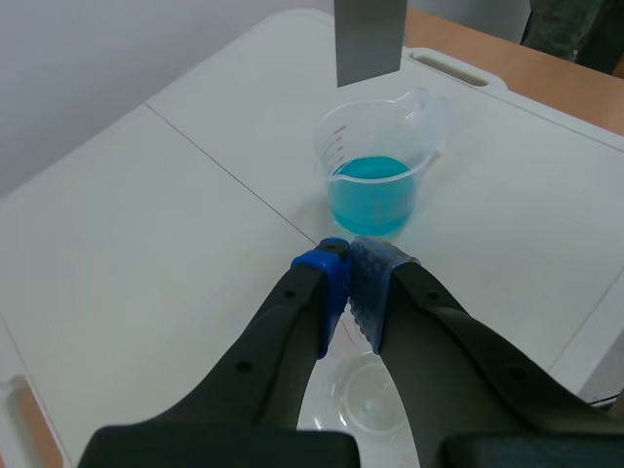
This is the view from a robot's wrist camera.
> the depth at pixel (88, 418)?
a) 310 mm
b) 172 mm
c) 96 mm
a
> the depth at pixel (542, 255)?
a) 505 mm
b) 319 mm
b
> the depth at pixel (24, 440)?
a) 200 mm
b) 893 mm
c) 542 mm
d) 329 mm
d
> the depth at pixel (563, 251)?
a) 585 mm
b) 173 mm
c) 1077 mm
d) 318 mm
d
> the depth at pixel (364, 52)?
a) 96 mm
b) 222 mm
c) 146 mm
b
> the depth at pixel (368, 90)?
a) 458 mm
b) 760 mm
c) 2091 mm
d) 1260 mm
a
